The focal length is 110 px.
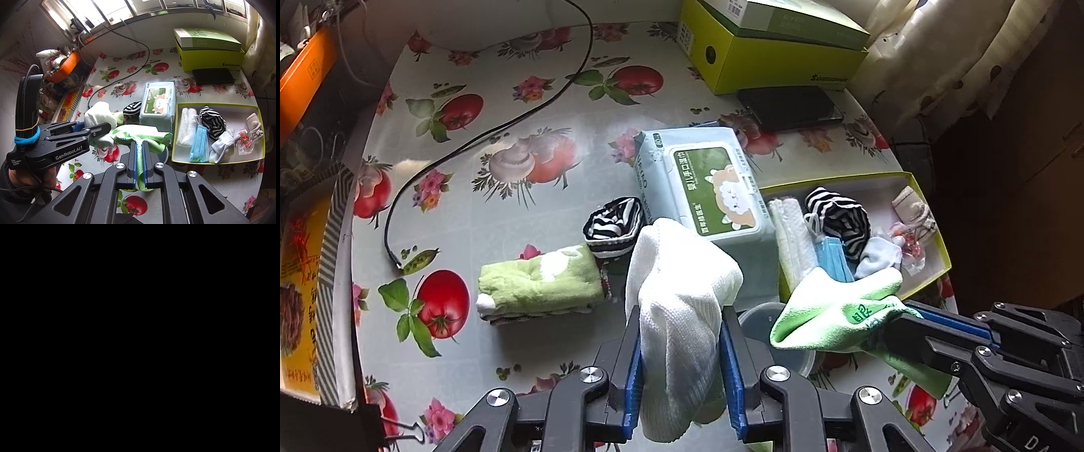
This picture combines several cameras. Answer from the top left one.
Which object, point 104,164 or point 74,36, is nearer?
point 104,164

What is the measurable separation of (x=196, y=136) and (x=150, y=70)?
0.333 metres

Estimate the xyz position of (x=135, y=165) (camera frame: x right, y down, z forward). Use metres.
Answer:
(-0.002, 0.039, 0.078)

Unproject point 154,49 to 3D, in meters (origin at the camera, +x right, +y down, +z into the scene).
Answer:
(0.090, -0.358, 0.473)

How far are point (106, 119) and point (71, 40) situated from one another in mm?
667

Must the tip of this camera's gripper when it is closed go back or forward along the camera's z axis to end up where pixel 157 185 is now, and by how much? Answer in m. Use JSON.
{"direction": "back", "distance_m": 0.068}

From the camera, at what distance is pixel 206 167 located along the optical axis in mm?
202

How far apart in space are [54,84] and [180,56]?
79.1 cm

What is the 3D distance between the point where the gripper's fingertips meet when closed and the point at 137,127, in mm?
33

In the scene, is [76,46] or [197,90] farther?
[76,46]

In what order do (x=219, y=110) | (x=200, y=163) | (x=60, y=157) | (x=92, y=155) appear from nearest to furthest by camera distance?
(x=60, y=157)
(x=200, y=163)
(x=219, y=110)
(x=92, y=155)

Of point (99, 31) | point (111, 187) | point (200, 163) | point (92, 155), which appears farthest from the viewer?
point (99, 31)

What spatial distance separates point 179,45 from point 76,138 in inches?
15.51

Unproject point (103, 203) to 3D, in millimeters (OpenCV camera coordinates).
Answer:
(-18, 45, 40)

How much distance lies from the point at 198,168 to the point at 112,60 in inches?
26.15

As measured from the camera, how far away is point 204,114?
0.225 m

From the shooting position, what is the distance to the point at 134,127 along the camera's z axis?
153mm

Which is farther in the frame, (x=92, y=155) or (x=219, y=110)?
(x=92, y=155)

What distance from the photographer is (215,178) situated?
17.7cm

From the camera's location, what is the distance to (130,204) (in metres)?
0.226

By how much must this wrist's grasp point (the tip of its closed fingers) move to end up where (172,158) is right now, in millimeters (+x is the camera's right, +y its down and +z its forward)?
(76, 58, 88)

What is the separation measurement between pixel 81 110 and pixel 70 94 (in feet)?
0.938

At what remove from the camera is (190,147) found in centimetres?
23.2

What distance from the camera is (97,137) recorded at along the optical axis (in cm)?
17.1

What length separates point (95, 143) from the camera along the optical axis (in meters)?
0.175

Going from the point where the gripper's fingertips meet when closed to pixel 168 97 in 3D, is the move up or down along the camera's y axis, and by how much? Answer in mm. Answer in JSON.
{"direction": "up", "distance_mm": 87}

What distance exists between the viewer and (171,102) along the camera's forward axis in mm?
253
